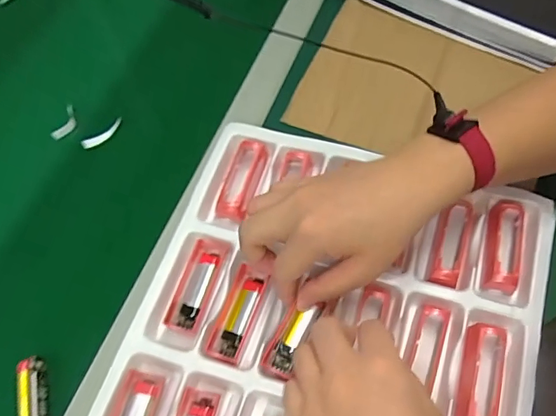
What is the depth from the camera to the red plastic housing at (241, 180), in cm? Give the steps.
Edge pixels: (257, 140), (225, 219)
Physical span across the view ≈ 7.9 cm
Span in the image = sqrt((257 - 225)^2 + (219 - 140)^2) = 85 px
Focal length ≈ 460 px
Distance from the camera = focal length * physical span / span in the image = 460 * 7.9 / 85 = 42.8 cm
